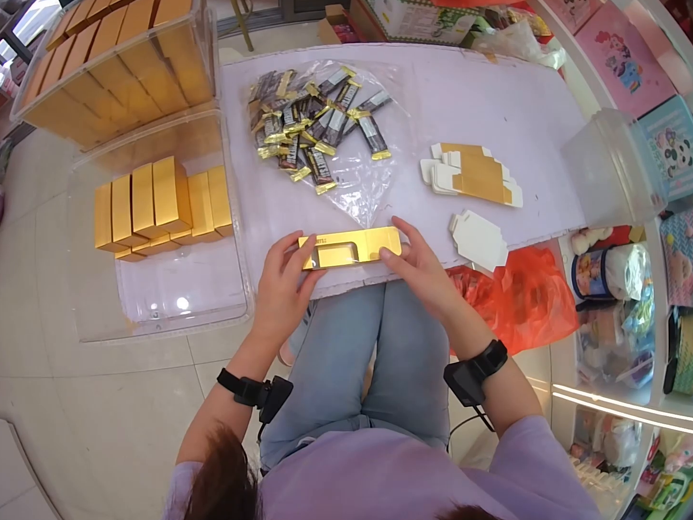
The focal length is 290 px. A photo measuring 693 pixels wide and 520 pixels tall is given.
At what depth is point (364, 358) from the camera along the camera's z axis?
0.498 metres

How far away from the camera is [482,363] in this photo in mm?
339

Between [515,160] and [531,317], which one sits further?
[531,317]

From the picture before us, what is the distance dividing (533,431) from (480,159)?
45.9 cm

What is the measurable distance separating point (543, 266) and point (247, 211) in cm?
100.3

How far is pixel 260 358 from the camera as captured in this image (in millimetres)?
354

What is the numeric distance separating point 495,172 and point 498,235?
4.85 inches

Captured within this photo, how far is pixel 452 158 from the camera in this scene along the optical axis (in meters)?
0.466

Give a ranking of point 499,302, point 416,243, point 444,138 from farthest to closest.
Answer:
1. point 499,302
2. point 444,138
3. point 416,243

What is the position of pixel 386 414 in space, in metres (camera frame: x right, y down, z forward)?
(0.078, 0.287, 0.489)

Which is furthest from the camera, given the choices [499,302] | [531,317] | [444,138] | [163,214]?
[499,302]

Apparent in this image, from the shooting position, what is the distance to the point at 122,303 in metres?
0.383

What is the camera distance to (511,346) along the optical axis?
0.857 m

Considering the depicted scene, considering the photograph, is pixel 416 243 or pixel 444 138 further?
pixel 444 138

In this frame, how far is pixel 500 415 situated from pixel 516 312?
0.706m

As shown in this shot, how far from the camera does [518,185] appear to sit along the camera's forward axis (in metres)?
0.484

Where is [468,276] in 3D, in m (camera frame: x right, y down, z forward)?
(0.376, 0.052, 0.848)

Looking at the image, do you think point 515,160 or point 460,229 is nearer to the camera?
point 460,229

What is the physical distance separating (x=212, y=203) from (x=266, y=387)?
269mm

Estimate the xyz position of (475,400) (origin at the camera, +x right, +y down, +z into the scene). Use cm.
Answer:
(17.2, 18.3, 32.8)

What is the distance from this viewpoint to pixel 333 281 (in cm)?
43.1

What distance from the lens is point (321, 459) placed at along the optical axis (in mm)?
304

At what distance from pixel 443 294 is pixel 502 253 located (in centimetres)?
20.3
